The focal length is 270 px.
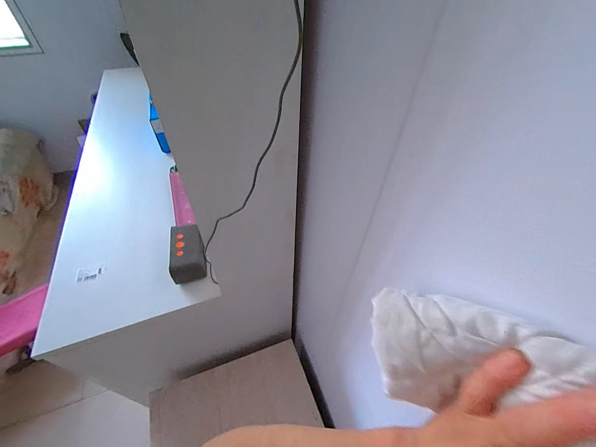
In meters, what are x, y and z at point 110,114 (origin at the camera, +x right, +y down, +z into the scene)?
(-0.792, -0.458, 1.110)

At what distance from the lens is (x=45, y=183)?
180.5cm

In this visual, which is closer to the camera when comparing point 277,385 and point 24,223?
point 277,385

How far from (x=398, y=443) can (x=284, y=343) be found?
66.2cm

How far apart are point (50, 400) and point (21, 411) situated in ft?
0.325

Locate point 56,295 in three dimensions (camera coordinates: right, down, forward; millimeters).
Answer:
(-515, 154, 550)

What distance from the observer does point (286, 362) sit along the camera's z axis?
2.554ft

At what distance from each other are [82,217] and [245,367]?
0.617m

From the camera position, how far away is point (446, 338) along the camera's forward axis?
17.2 centimetres

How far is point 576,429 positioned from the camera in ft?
0.383

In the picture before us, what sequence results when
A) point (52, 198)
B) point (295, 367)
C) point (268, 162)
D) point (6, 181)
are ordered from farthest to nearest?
point (52, 198)
point (6, 181)
point (295, 367)
point (268, 162)

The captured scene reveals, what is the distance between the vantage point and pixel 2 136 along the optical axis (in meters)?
1.478

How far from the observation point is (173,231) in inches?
23.34

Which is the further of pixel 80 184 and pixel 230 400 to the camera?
pixel 80 184

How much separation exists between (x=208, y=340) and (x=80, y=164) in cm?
70.6

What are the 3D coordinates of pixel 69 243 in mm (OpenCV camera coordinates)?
(-564, 51, 640)

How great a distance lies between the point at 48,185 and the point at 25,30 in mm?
919

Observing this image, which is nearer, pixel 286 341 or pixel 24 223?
pixel 286 341

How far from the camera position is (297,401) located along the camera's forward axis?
2.399ft

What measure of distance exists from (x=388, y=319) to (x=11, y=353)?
1.668 m

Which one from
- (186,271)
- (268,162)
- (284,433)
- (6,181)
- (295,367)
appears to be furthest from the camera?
(6,181)

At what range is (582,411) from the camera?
0.377ft

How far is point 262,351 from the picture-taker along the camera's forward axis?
0.782 m
